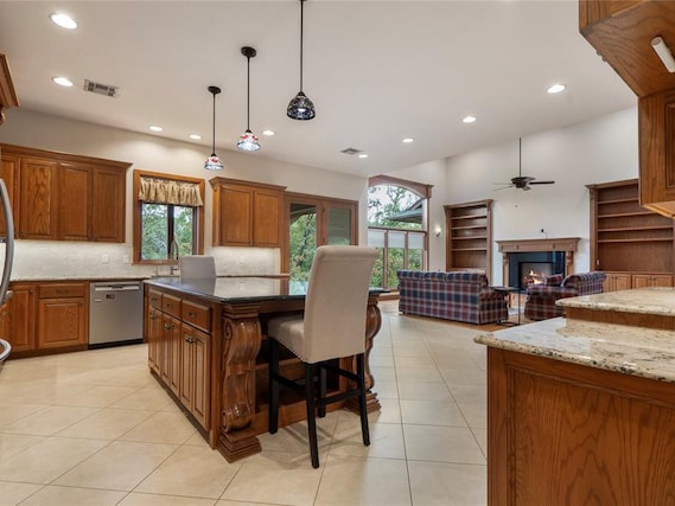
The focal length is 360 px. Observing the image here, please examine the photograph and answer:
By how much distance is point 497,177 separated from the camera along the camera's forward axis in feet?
31.4

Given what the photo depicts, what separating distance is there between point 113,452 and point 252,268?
170 inches

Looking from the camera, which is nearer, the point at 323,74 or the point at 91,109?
the point at 323,74

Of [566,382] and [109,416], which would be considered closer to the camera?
[566,382]

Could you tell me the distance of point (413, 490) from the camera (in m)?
1.74

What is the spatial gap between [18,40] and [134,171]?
224 cm

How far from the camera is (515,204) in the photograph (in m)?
9.16

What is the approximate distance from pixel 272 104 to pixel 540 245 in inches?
281

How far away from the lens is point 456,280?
19.5ft

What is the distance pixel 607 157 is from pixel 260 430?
8.77m

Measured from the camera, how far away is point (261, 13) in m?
2.68

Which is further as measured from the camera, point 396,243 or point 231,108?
point 396,243

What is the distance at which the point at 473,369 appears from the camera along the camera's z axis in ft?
11.8

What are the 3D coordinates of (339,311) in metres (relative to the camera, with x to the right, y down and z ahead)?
(0.02, 0.33, 2.07)

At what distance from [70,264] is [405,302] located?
5.27 meters

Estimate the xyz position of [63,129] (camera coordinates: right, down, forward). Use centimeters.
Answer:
(-351, -158, 469)

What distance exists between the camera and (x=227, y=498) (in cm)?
168

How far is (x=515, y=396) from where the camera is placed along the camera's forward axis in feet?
3.70

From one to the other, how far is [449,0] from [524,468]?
2.83m

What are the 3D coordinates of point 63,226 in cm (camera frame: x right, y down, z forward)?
(-337, -32, 451)

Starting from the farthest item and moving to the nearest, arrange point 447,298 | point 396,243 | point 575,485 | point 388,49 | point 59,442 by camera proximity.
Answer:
1. point 396,243
2. point 447,298
3. point 388,49
4. point 59,442
5. point 575,485

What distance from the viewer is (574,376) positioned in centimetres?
100

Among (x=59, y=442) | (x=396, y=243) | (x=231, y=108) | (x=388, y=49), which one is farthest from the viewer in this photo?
(x=396, y=243)
